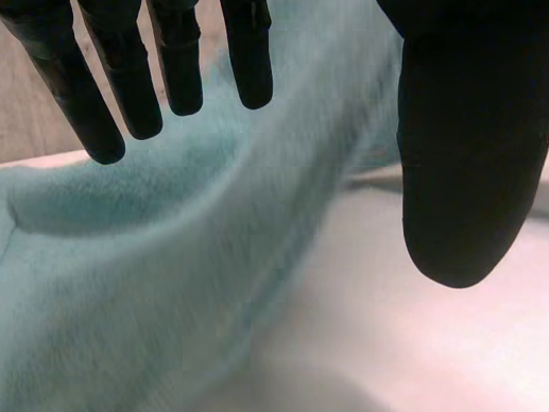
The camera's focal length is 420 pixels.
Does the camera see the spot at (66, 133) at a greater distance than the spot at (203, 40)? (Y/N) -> N
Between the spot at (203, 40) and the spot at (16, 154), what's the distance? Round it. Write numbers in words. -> thirty-six centimetres
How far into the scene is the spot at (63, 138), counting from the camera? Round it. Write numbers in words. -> sixty-three centimetres
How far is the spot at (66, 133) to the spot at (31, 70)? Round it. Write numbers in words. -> ten centimetres
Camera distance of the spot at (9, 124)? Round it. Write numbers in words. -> fifty-eight centimetres
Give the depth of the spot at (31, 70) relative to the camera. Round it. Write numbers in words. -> fifty-nine centimetres
